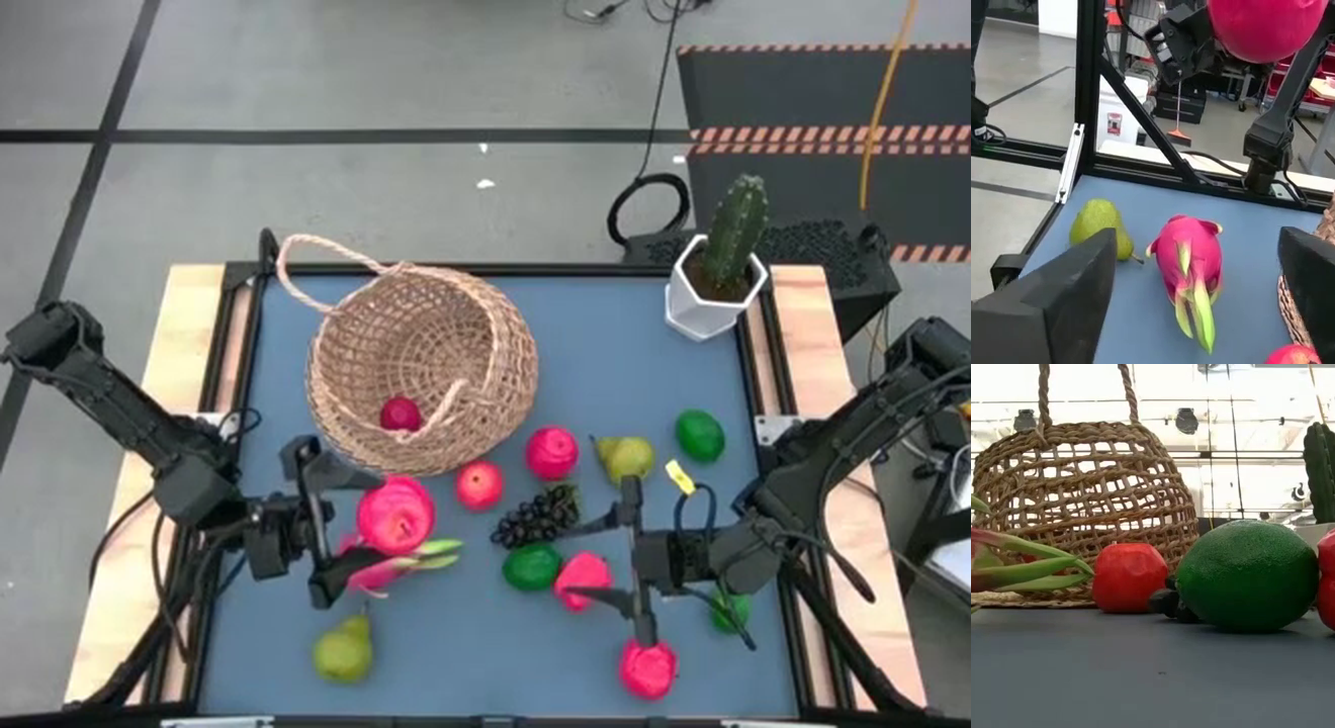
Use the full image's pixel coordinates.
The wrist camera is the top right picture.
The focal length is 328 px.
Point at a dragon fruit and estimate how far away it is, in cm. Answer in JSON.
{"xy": [1188, 265], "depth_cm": 37.8}
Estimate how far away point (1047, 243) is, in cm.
46.6
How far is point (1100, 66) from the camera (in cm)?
55.2
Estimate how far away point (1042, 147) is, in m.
0.681
